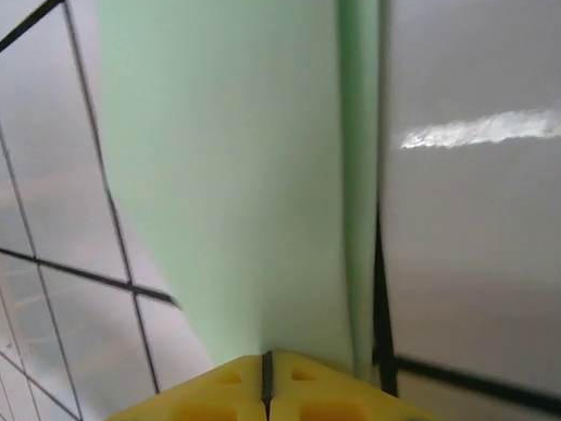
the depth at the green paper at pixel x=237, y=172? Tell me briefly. The range from the camera to the green paper at pixel x=237, y=172 is 0.098 meters.
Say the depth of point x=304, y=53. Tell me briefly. The camera is separated from point x=304, y=53 by 0.080 meters.
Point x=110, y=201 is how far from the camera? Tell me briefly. Point x=110, y=201 lies at roughly 0.147 meters from the camera.
